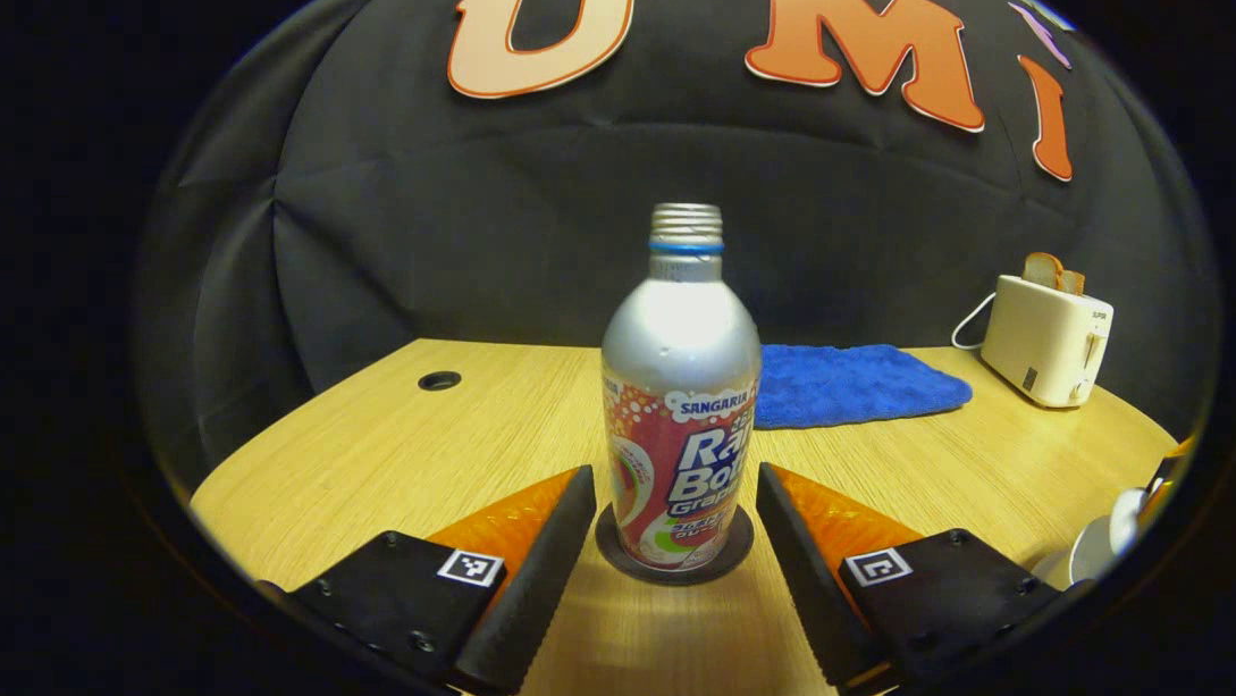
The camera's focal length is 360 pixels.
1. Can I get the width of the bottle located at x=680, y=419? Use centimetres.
5.1
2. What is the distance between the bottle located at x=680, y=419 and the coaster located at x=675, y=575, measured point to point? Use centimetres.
12.1
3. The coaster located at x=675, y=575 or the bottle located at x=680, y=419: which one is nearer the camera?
bottle
